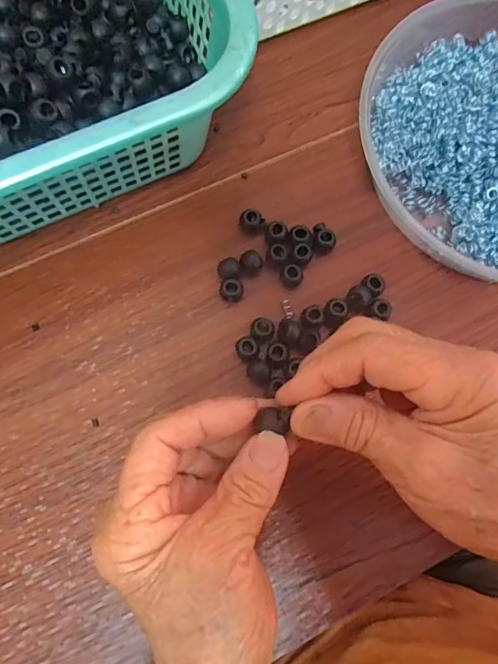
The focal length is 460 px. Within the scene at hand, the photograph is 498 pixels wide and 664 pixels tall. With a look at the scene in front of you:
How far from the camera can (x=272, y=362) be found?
292 mm

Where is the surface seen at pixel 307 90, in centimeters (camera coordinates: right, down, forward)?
(4.5, -18.9, 36.0)

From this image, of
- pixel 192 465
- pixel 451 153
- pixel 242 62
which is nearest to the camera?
pixel 192 465

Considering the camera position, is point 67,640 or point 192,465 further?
point 67,640

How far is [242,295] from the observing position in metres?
0.31

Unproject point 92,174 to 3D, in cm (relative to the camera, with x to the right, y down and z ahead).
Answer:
(-9.3, -9.4, 27.4)

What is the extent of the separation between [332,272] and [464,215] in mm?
100

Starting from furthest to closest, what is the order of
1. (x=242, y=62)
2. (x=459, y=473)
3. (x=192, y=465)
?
(x=242, y=62)
(x=192, y=465)
(x=459, y=473)

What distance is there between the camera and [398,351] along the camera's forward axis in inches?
6.88

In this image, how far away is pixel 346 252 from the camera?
0.33m

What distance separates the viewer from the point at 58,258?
0.31m

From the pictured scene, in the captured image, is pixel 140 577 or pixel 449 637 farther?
pixel 449 637

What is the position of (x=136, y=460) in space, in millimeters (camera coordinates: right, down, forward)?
(-44, 50, 180)

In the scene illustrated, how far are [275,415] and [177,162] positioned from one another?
196 millimetres

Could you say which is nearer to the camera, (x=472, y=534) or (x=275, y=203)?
(x=472, y=534)

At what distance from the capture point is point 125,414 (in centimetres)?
29.6

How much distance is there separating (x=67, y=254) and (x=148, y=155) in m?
0.09

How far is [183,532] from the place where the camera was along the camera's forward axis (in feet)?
0.57

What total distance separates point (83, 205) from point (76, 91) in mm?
71

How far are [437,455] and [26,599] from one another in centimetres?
24.3

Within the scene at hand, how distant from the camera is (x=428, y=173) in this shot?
32.8cm

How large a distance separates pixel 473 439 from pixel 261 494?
0.276 feet

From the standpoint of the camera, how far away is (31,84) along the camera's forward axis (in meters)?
0.25
